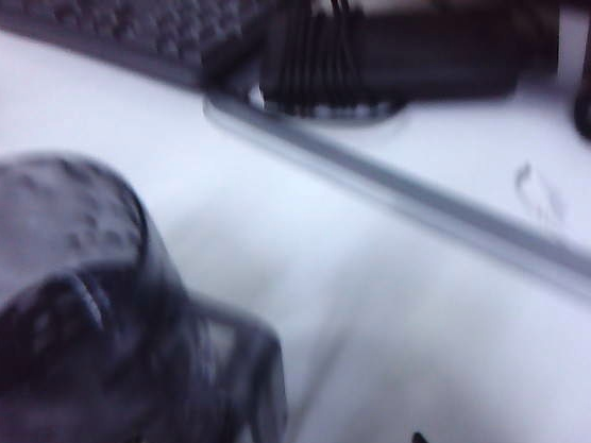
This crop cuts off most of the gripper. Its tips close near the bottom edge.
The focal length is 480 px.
Suppose you drive the end effector forward by 50 cm. Would you still come up short of the keyboard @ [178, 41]? Answer yes or no.
No.
The keyboard, left of the hand or right of it?
Left.
To line the tool tip up with the keyboard, do you move up or down in the image?
Up.
